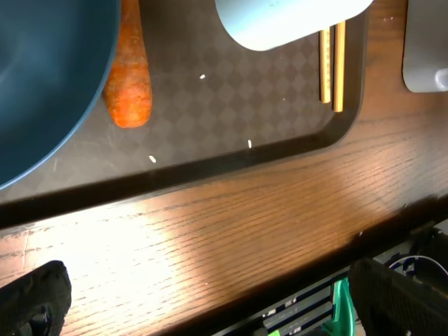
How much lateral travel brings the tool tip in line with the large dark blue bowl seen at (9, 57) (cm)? Something like 10.9 centimetres left.
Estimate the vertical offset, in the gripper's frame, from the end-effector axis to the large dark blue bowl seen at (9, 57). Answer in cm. Move 5.4 centimetres up.
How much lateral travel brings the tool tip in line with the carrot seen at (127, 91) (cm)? Something like 4.5 centimetres left.
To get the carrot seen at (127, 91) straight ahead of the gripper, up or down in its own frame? It's up in the gripper's frame.
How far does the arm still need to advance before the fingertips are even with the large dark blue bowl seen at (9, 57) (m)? 0.106 metres in the pointing direction.
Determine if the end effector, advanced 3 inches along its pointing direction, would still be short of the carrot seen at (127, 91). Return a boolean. True
